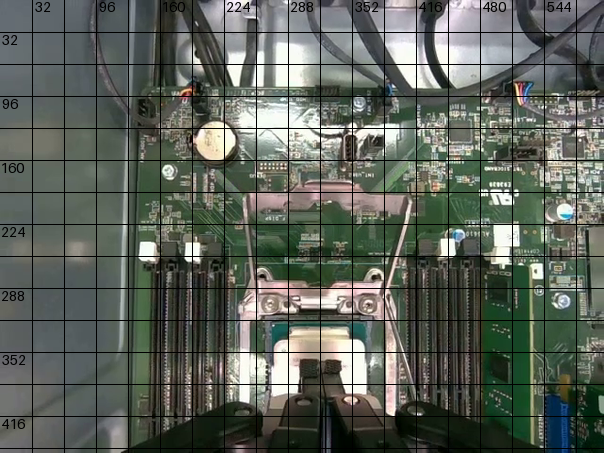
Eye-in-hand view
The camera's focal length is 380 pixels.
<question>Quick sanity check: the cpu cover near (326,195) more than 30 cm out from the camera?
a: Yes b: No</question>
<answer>b</answer>
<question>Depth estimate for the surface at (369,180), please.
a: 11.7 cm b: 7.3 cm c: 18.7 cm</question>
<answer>c</answer>
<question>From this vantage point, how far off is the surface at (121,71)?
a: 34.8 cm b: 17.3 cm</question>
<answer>b</answer>
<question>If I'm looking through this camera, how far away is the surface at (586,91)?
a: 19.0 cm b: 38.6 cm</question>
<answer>a</answer>
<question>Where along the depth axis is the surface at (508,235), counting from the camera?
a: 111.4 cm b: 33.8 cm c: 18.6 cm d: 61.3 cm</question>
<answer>c</answer>
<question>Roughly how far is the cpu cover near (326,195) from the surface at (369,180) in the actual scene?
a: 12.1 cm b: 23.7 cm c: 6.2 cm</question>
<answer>c</answer>
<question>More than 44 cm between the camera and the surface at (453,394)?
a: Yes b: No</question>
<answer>b</answer>
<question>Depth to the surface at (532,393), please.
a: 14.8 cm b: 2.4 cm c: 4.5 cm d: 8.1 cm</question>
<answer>a</answer>
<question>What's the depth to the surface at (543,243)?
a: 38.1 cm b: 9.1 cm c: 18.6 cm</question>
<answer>c</answer>
